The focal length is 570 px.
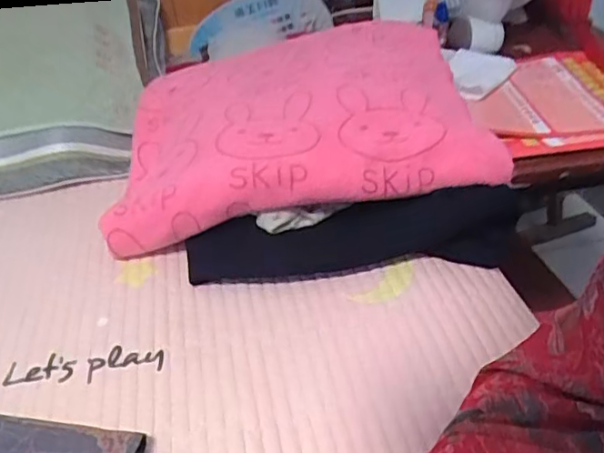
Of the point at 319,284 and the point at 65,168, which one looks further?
the point at 65,168

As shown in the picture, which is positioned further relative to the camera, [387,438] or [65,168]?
[65,168]

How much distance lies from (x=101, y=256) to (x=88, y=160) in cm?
13.1

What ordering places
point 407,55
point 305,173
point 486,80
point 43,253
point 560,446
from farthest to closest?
point 486,80 > point 407,55 > point 43,253 > point 305,173 > point 560,446

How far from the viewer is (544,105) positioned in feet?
2.00

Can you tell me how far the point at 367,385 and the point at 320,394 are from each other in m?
0.03

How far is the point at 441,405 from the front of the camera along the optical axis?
35.0cm

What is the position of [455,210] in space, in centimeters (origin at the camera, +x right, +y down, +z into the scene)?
(11.4, -1.2, 42.0)

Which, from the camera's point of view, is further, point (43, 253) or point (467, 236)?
point (43, 253)

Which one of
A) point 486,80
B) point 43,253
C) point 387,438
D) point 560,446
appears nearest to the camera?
point 560,446

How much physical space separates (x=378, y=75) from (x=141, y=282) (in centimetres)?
27.2

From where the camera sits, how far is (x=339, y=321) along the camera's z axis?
0.40 meters

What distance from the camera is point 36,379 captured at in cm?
37.5

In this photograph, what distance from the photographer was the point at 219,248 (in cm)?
43.7

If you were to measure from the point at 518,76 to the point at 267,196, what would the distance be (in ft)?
1.33

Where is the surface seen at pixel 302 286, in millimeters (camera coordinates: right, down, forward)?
(0, 45, 430)

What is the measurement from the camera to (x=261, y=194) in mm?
419

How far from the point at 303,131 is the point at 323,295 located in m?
0.13

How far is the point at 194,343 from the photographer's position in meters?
0.40

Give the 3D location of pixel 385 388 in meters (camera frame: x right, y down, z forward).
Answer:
(0.052, 0.102, 0.356)

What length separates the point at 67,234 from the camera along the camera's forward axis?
1.677 ft

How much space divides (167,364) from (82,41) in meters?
0.45

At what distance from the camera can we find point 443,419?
1.137 ft
